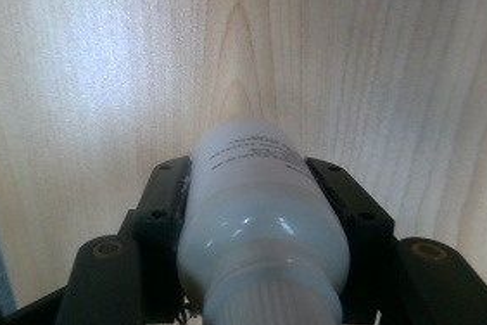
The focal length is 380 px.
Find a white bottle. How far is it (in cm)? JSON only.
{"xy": [263, 249], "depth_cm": 6.6}
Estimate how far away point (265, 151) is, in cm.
8.7
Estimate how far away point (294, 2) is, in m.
0.148
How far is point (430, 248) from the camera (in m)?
0.072
